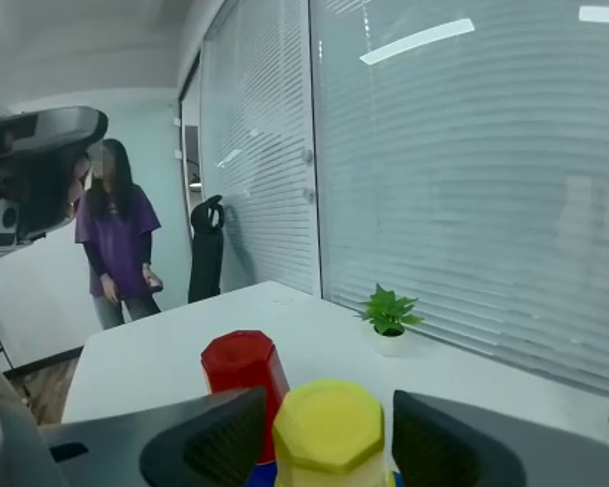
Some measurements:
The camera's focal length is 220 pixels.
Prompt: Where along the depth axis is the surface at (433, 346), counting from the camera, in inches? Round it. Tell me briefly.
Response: The surface at (433, 346) sits 13 inches from the camera.

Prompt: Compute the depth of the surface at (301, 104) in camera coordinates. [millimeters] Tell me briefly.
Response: In this image, the depth of the surface at (301, 104) is roughly 586 millimeters.

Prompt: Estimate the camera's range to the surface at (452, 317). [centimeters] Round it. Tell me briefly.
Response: The estimated depth of the surface at (452, 317) from the camera is 34 centimeters.

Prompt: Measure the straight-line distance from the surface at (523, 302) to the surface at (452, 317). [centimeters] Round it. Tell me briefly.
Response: The distance of the surface at (523, 302) from the surface at (452, 317) is about 13 centimeters.

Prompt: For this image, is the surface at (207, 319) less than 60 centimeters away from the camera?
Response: yes

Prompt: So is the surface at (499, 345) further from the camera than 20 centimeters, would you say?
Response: yes

